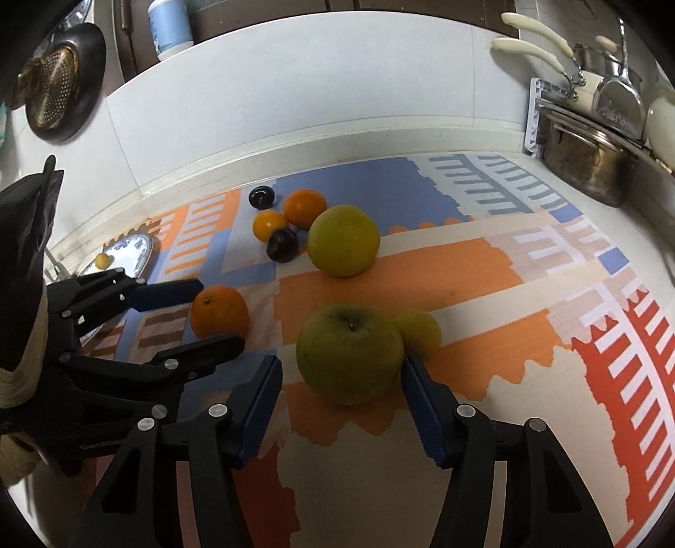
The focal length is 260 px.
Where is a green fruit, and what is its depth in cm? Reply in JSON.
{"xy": [348, 349], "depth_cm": 10.1}
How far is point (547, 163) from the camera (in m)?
0.315
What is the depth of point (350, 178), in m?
0.303
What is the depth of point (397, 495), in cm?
9.0
